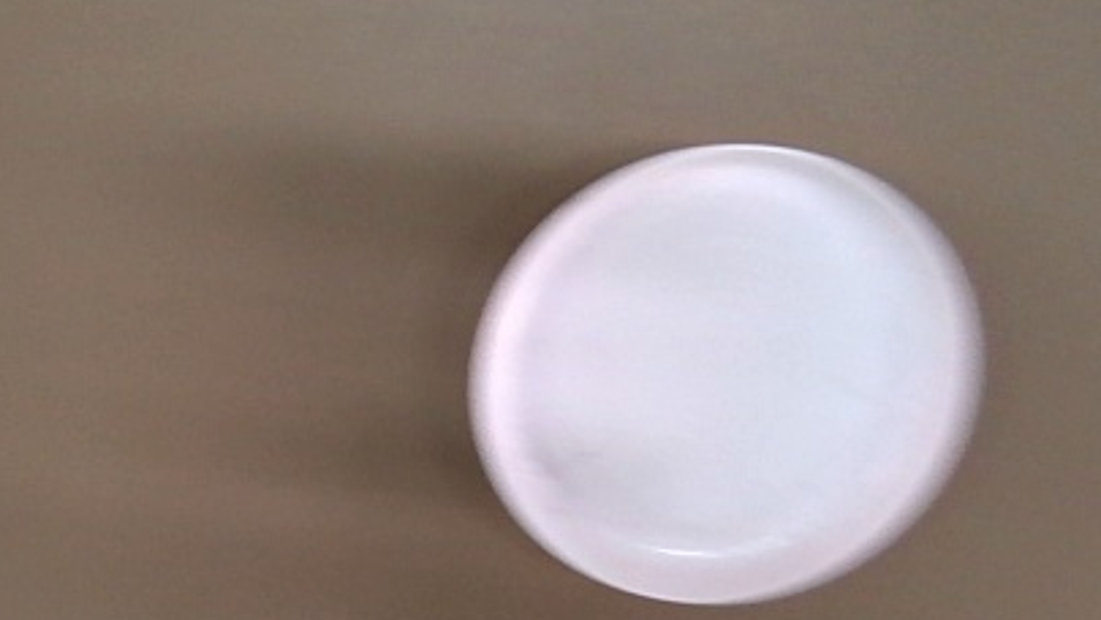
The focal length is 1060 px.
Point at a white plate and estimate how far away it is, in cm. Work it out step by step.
Position in the image: (727, 352)
Edges: (471, 373), (980, 373)
Size in pixels = 980 - 471 = 509 px
True size ≈ 19.1 cm
Depth = focal length × true size / size in pixels = 1060 × 19.1 / 509 = 39.8 cm
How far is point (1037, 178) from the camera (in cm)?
38.1
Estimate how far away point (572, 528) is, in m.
0.443
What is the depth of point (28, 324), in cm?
44.2
